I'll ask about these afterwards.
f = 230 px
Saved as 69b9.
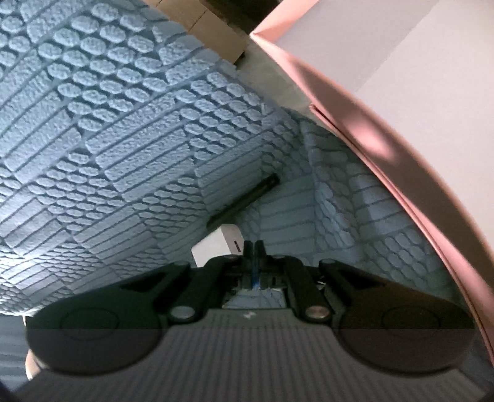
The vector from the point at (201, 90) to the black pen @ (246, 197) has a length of 14 centimeters.
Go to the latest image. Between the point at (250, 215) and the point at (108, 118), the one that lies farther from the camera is the point at (250, 215).
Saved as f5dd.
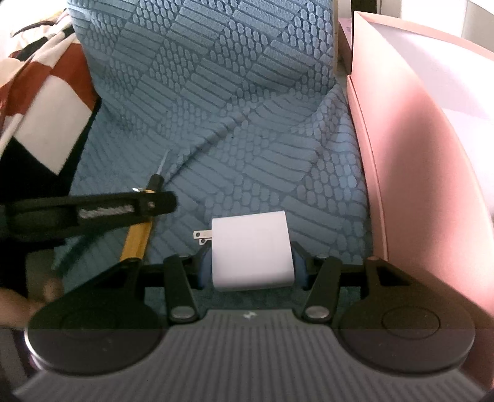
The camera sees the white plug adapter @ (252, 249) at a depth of 12 centimeters.
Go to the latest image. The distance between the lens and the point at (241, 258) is 12 centimeters.
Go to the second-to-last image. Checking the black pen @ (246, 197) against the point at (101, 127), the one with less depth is the point at (101, 127).
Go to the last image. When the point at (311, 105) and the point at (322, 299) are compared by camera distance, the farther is the point at (311, 105).
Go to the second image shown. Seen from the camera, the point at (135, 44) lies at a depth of 24 centimeters.
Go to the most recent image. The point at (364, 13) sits 16 centimeters from the camera.
